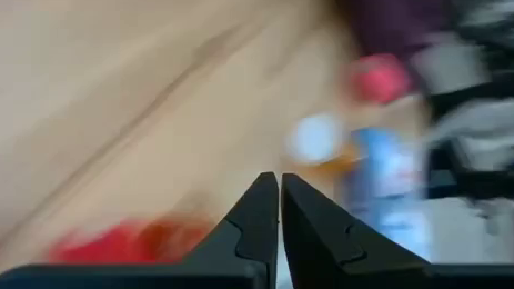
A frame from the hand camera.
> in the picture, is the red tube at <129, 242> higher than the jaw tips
no
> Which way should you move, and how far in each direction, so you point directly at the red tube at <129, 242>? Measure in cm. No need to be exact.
left: 7 cm; down: 6 cm
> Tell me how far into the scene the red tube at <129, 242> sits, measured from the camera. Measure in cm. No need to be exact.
approx. 18 cm
